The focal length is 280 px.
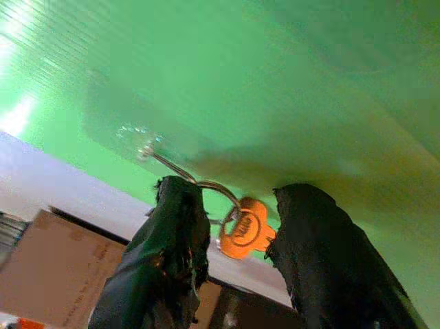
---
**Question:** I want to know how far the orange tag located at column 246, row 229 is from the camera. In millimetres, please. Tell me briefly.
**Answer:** Somewhere near 106 millimeters.

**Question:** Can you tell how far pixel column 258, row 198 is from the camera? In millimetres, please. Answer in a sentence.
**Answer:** The camera is 112 millimeters from pixel column 258, row 198.

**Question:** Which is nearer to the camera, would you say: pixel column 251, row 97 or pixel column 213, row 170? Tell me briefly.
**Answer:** Pixel column 251, row 97, I think.

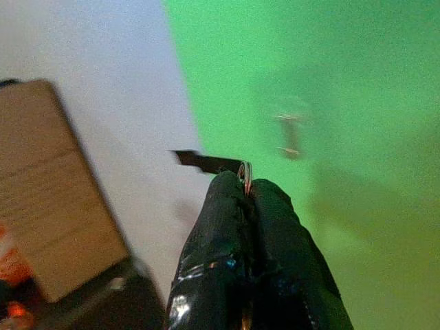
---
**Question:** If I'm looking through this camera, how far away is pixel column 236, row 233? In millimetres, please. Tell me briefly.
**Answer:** 63 millimeters from the camera.

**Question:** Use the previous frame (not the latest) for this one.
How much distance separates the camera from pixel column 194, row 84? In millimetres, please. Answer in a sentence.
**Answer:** I'd say 68 millimeters.

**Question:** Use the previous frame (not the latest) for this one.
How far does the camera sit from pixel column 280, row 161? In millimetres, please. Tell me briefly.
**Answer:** 86 millimeters.

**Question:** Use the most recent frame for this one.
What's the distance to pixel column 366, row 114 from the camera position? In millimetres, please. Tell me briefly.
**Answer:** 111 millimeters or so.

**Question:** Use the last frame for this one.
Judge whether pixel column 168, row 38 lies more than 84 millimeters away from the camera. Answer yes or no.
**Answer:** Yes.

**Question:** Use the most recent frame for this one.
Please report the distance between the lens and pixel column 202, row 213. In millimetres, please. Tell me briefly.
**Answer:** 72 millimeters from the camera.

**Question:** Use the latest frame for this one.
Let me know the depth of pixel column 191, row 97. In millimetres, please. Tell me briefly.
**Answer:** Roughly 212 millimeters from the viewpoint.

